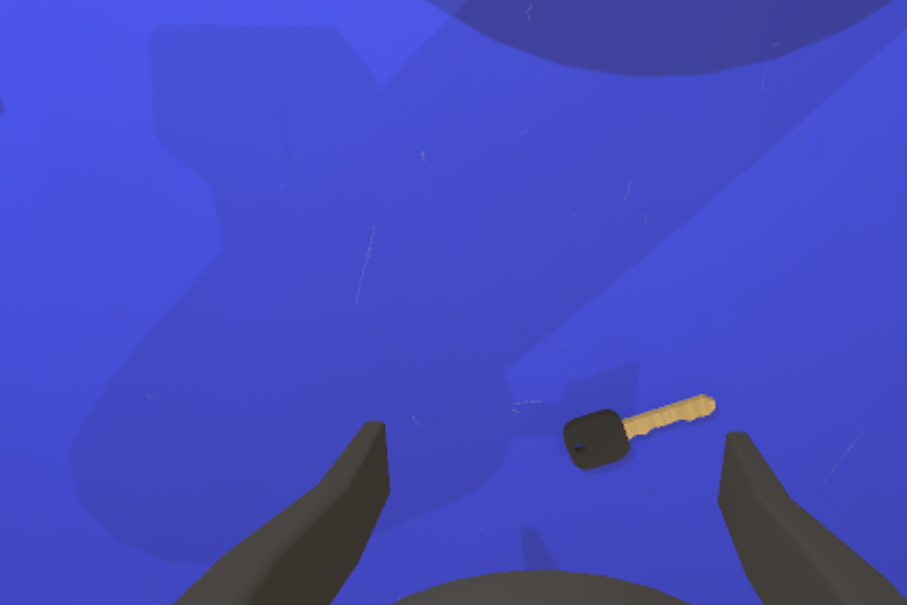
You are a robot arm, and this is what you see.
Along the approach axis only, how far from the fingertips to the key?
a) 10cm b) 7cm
b)
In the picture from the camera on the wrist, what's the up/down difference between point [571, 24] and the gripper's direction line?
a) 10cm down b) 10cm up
b)
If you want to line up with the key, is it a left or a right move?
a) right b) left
a)
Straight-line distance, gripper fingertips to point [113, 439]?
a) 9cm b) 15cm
b)
